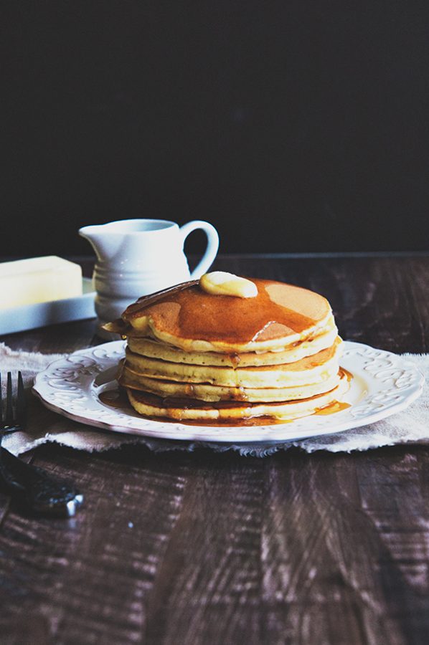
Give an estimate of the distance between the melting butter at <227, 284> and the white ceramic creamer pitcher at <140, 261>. 22.6 centimeters
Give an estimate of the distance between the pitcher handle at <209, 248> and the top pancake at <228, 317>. 30.3 centimeters
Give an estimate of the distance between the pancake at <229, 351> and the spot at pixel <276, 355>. 2.8 centimeters
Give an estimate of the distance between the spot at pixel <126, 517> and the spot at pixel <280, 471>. 9.5 centimeters
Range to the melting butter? 76.3 centimeters
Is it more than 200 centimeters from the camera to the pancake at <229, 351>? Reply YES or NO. NO
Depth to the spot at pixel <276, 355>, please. 73.4 centimeters
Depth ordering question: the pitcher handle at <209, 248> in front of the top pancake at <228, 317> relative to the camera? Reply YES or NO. NO
